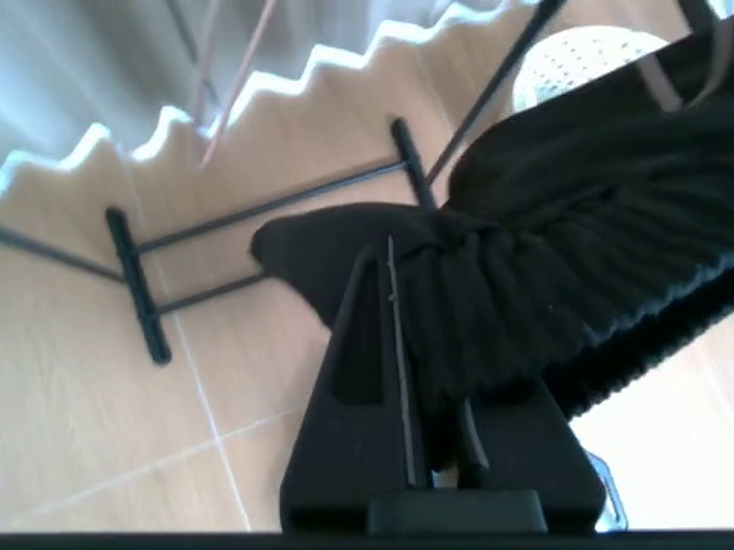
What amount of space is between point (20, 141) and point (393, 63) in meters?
0.962

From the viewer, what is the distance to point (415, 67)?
139.8 centimetres

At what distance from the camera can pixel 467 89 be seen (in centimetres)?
140.7

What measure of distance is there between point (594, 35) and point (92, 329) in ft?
4.473

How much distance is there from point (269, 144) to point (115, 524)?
994 mm

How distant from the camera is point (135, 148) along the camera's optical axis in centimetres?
127.6

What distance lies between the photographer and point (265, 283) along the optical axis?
49.80 inches

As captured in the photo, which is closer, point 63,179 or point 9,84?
point 9,84

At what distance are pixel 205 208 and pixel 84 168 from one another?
1.037 ft

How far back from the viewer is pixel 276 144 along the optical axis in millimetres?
1323

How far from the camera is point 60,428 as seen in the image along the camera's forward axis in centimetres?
116.3

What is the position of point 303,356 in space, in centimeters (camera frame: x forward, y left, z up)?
(126.0, 15.9, -20.5)

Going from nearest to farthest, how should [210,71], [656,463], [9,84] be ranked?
[9,84]
[210,71]
[656,463]

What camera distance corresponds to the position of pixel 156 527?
1.156 metres

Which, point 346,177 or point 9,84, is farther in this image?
point 346,177

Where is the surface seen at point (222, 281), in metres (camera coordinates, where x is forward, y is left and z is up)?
(1.255, 0.361, -0.017)

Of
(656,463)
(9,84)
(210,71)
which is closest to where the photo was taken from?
(9,84)

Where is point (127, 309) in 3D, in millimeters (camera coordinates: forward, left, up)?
(1220, 582, -84)

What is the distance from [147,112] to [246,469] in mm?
903

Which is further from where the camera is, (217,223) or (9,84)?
(217,223)

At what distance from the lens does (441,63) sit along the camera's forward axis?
1.410 m

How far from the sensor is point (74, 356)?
119.0cm

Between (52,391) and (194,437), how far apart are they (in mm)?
347
